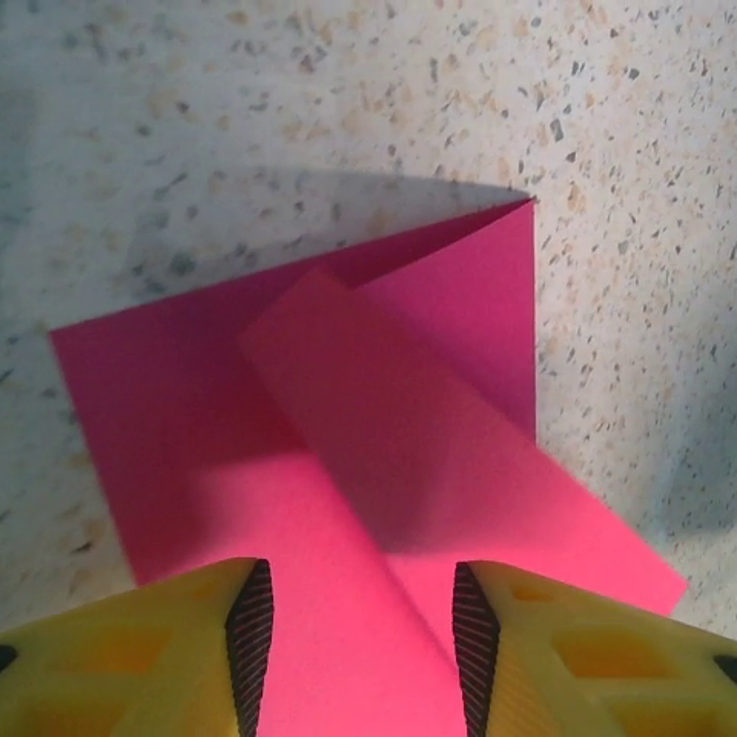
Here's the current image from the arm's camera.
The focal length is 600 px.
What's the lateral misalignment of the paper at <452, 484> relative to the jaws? It's 1.6 centimeters to the right.
